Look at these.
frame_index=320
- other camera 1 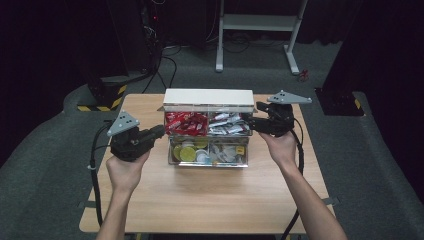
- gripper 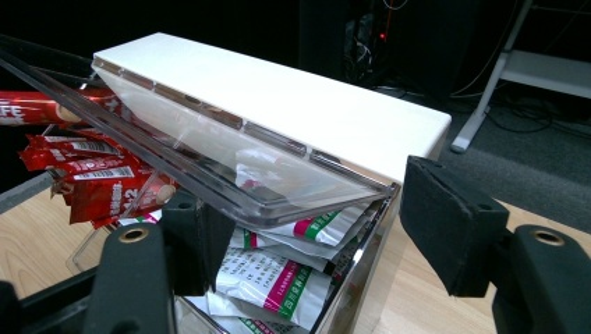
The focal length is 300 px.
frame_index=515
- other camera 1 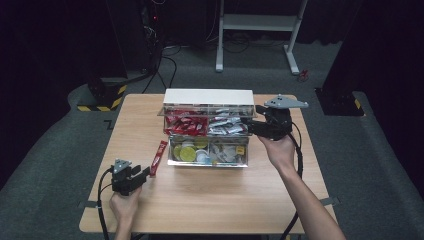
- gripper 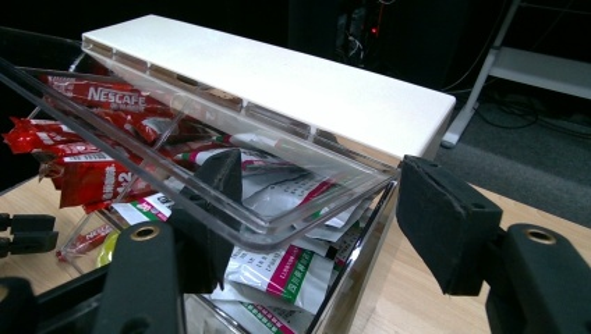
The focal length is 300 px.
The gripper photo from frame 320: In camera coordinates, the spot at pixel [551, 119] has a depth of 5.5 ft.
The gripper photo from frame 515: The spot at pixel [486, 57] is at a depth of 4.9 ft.
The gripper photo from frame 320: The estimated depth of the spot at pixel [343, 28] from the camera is 4.7 ft.
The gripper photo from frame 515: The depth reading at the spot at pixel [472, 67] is 5.7 ft.
